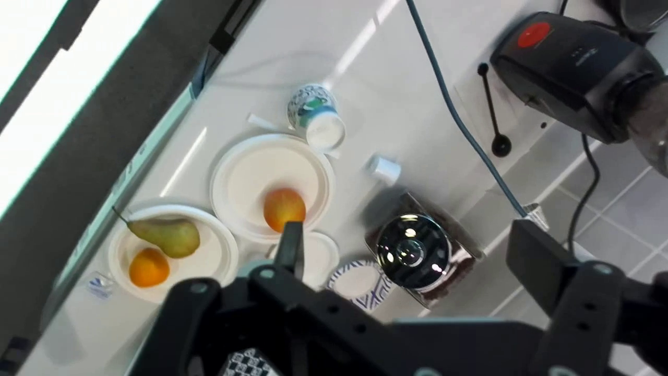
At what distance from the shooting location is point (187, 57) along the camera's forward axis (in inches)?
54.16

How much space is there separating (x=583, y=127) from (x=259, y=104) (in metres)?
0.510

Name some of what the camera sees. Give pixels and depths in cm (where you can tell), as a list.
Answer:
- slanting cable [444,92]
- plate [250,175]: 68.7 cm
- patterned cup [317,116]: 54.6 cm

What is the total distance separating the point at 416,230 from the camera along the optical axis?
2.121 ft

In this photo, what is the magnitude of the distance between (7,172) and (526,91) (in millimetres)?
1680

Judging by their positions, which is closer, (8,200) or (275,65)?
(275,65)

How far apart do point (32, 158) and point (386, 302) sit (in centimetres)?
136.4

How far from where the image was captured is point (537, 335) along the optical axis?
0.091m

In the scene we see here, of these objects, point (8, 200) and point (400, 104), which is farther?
point (8, 200)

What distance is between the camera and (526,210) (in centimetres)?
62.1

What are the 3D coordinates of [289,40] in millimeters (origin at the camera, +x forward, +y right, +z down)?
(593, -72, -232)

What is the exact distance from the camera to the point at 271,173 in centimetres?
69.4

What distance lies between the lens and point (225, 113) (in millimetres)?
623

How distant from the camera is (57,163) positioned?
56.48 inches

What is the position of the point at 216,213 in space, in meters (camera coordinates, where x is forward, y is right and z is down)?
(0.695, -0.217, 0.041)

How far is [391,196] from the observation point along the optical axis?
0.794 meters

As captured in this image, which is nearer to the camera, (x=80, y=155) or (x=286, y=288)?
(x=286, y=288)

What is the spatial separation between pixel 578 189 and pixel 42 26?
1.517 meters
